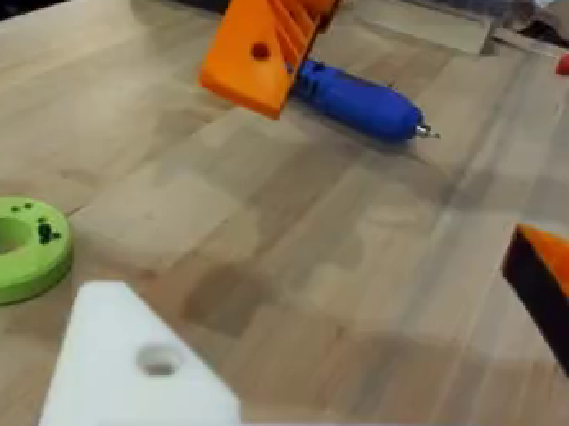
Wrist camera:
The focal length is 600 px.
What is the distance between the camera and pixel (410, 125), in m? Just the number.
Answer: 0.567
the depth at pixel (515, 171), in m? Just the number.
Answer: 0.593
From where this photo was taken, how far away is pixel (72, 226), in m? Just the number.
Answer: 0.422
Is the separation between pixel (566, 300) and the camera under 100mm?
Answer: no
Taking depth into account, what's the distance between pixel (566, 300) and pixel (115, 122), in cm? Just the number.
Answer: 46.4
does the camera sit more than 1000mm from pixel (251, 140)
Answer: no
